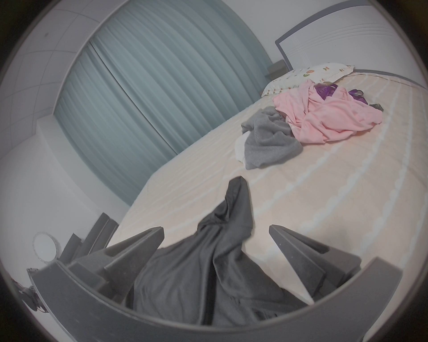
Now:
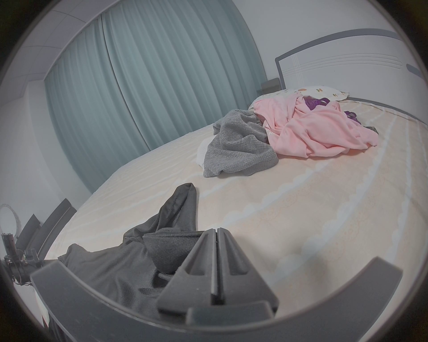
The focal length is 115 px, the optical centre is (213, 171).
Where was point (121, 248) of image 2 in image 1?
[197, 234]
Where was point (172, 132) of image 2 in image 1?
[193, 133]
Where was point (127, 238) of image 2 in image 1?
[202, 225]
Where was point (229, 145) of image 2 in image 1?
[264, 142]
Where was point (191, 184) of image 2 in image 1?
[241, 176]
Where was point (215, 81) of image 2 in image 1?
[223, 76]
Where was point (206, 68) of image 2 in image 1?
[211, 65]
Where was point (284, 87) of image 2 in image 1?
[291, 68]
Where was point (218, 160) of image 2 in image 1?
[257, 155]
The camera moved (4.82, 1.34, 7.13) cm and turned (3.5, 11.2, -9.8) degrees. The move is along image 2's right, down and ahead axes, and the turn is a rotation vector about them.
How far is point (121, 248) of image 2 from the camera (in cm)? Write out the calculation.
Match in image 1: (197, 234)
Lens distortion: too large to triangulate
Estimated depth: about 12.5 cm
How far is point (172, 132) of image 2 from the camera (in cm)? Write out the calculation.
Match in image 1: (193, 133)
Lens distortion: small
Without the rotation = (193, 133) rotated by (-3.5, -11.2, 9.8) degrees = (176, 134)
Disparity in x = 176 - 172 = 4 px, too small to triangulate
Estimated depth: about 129.1 cm
